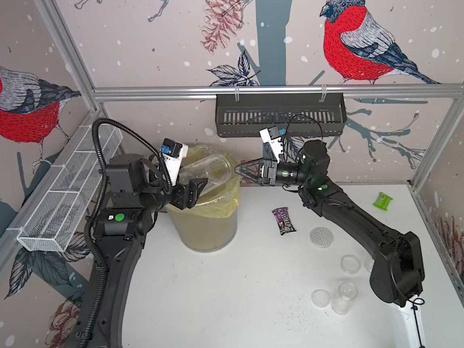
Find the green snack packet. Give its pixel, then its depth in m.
(382, 201), 1.158 m
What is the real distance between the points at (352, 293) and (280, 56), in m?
0.74
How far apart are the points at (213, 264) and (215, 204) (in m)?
0.29
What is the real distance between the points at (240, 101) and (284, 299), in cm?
65.0
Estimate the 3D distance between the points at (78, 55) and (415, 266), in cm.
105.2
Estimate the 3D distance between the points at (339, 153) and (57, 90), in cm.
96.1
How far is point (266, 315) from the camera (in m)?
0.89
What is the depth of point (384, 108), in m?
1.02
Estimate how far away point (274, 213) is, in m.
1.13
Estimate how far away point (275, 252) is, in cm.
102.6
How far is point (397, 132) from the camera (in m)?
1.10
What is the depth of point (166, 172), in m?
0.58
